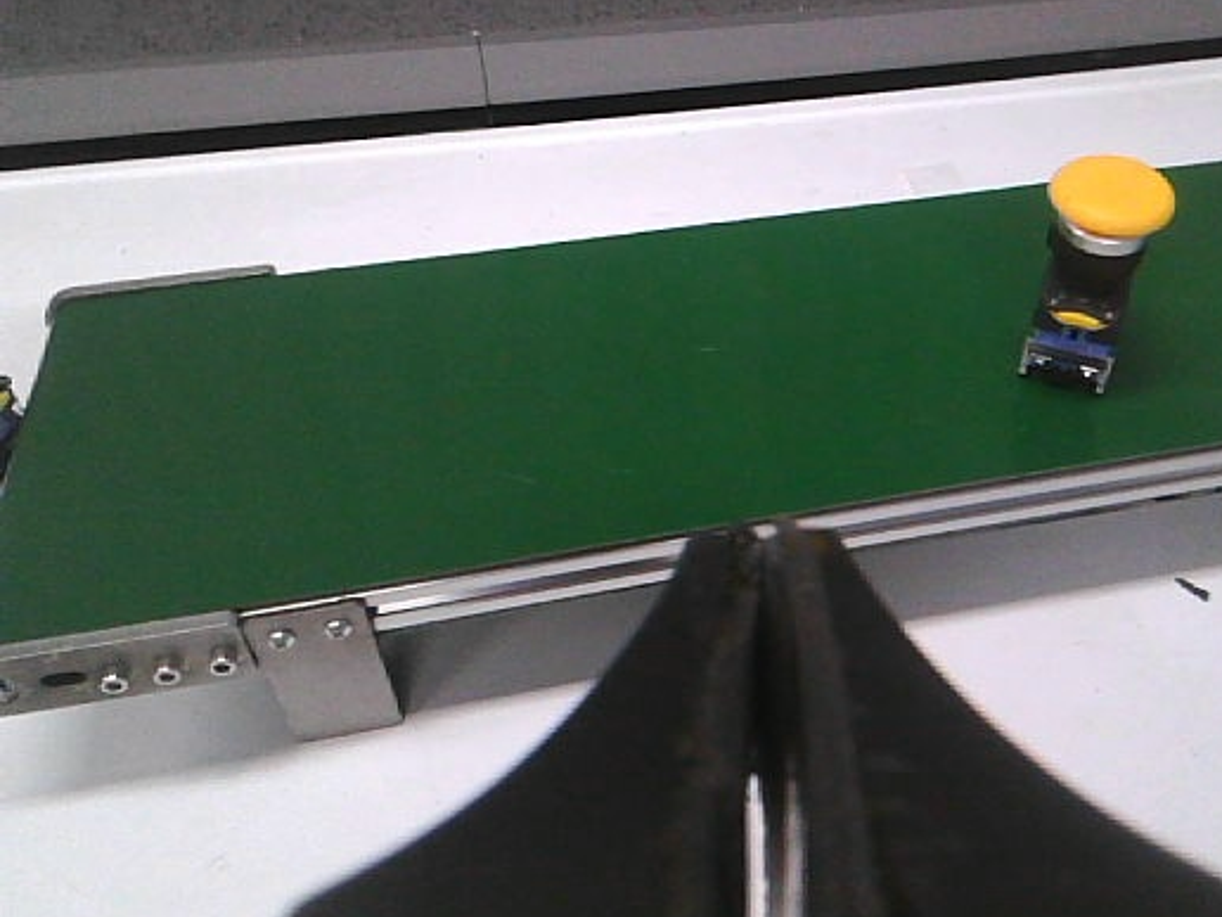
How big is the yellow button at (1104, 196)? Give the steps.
True size ≈ 3.8 cm
Endpoints: (1050, 196), (1173, 196)
Size in the image = 1173 - 1050 = 123 px
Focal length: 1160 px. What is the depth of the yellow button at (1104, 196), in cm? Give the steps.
Distance = focal length · true size / size in the image = 1160 · 3.8 / 123 = 35.8 cm
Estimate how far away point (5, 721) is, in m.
0.381
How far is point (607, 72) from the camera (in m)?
0.637
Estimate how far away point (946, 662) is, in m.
0.408
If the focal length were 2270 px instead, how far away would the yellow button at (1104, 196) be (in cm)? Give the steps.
Distance = focal length · true size / size in the image = 2270 · 3.8 / 123 = 70.1 cm
